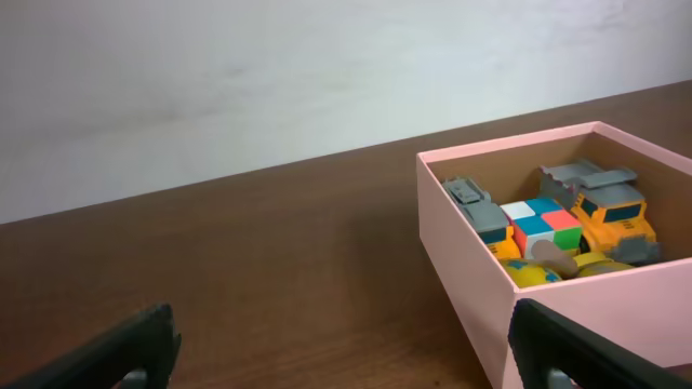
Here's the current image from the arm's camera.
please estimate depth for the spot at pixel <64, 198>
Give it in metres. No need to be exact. 0.59
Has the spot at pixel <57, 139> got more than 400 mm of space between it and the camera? Yes.
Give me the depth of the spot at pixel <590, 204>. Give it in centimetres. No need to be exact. 30
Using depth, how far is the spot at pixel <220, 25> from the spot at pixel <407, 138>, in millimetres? 356
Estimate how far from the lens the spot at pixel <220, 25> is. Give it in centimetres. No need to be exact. 51
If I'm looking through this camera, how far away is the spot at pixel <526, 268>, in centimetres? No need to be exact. 24
